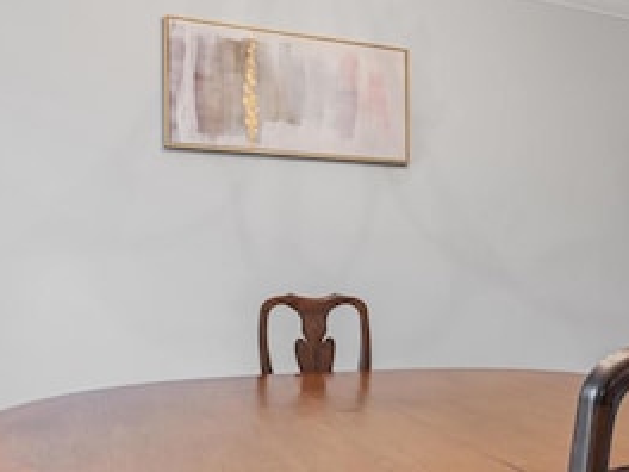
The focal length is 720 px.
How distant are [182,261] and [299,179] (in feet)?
1.89

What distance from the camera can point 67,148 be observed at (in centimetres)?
278

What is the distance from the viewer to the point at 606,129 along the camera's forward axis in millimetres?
3519

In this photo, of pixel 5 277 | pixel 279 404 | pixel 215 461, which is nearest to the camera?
pixel 215 461

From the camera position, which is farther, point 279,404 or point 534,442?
point 279,404

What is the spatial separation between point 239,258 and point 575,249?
1656mm

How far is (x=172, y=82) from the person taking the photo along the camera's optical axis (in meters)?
2.89

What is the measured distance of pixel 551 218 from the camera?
3.39 m

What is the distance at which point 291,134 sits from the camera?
119 inches

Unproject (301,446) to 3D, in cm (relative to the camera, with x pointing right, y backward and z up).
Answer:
(-2, -121, -36)

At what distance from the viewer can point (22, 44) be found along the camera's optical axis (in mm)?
2754

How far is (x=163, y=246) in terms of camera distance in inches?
112

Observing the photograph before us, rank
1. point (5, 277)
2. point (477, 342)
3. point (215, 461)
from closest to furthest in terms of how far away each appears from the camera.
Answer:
point (215, 461) < point (5, 277) < point (477, 342)

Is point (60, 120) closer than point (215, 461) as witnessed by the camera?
No

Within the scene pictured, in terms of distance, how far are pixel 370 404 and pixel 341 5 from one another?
202 centimetres

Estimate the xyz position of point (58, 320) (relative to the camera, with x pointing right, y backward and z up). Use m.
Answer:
(-0.90, -2.72, -0.31)

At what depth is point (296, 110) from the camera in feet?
9.93

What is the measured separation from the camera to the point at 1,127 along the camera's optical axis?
2718 mm

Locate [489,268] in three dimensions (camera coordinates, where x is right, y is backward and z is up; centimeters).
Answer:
(83, -326, -15)

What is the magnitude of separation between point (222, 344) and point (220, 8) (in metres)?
1.33

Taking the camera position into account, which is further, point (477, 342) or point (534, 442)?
point (477, 342)

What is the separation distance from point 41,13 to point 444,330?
1999mm

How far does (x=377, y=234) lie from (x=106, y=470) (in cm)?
213
